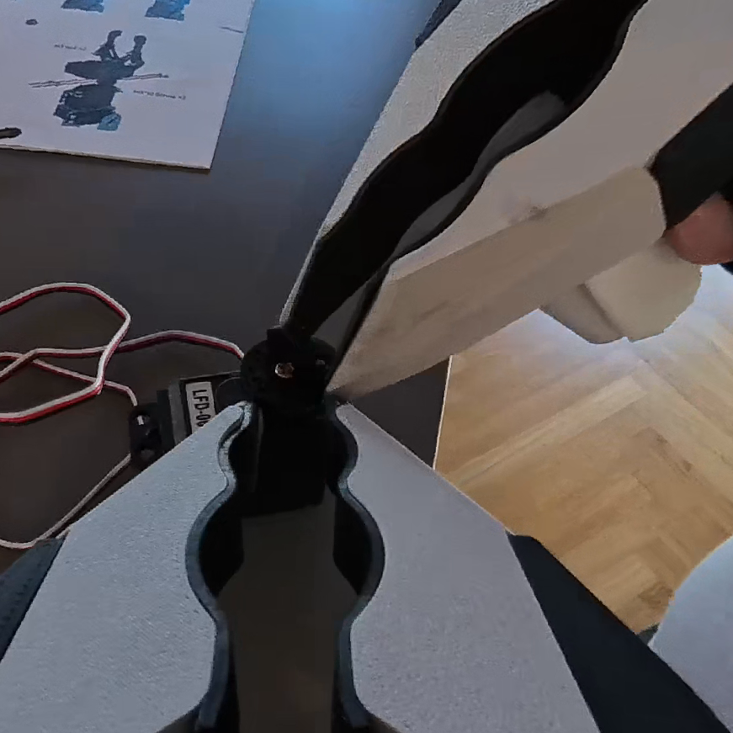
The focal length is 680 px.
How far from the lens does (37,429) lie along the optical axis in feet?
0.621

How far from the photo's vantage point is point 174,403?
6.12 inches

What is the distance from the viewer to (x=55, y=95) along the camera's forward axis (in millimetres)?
297

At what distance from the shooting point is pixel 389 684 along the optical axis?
2.76 inches

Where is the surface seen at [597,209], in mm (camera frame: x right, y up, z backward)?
(35, 23, -116)

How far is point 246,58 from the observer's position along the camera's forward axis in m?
0.335

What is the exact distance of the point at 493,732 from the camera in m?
0.066

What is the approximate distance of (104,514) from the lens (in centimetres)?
9.5

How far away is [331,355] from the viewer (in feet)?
0.494

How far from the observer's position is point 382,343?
0.429 ft
